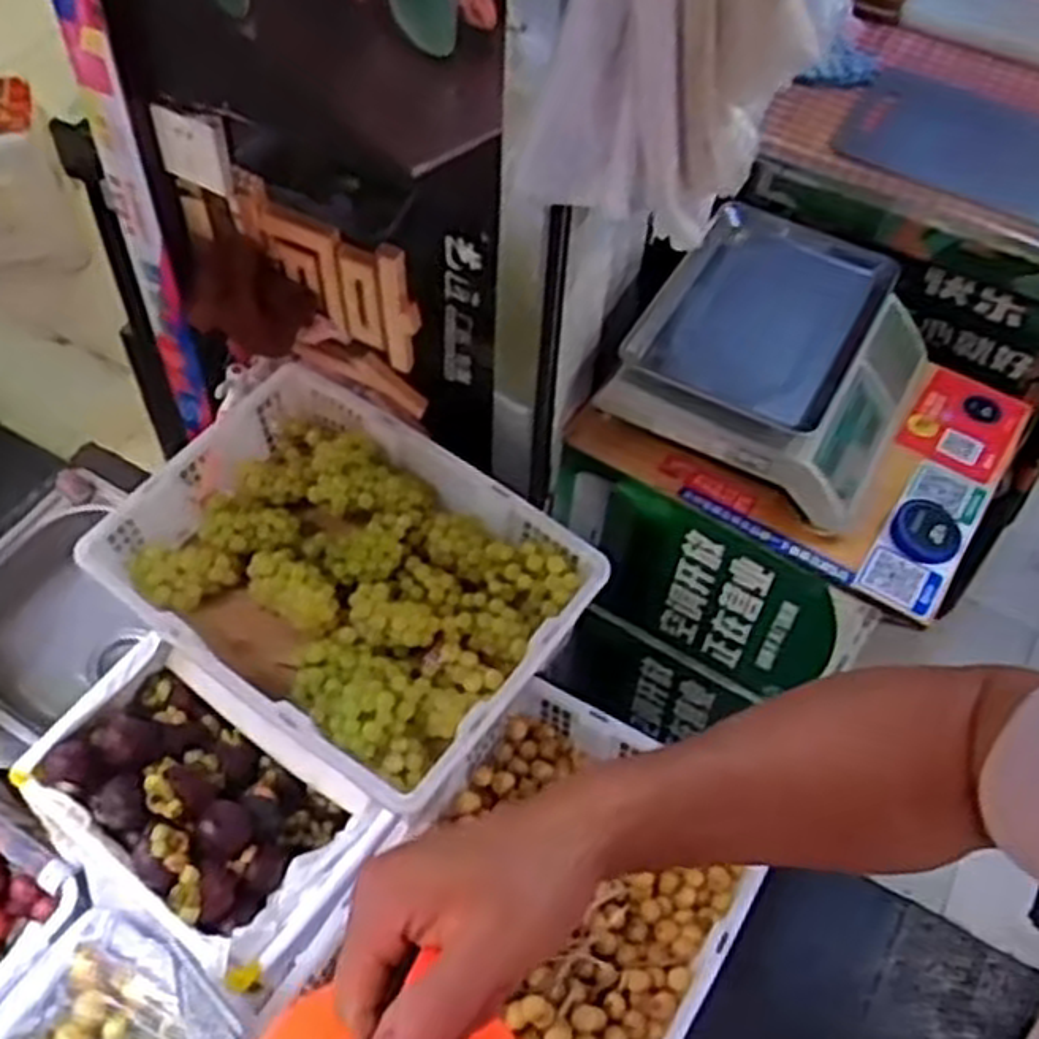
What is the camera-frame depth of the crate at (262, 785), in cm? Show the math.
Opposite edges: (54, 723), (337, 937)
Actual size across the line of sight ≈ 39.4 cm
Size in the image = sqrt((337 - 54)^2 + (937 - 723)^2) = 355 px
Focal length ≈ 1100 px
Depth = focal length * actual size / size in the image = 1100 * 39.4 / 355 = 122.1 cm
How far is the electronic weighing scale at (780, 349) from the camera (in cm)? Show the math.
Opposite edges: (655, 296), (899, 430)
Actual size across the line of sight ≈ 33.3 cm
Size in the image = sqrt((899 - 655)^2 + (430 - 296)^2) = 278 px
Depth = focal length * actual size / size in the image = 1100 * 33.3 / 278 = 131.8 cm
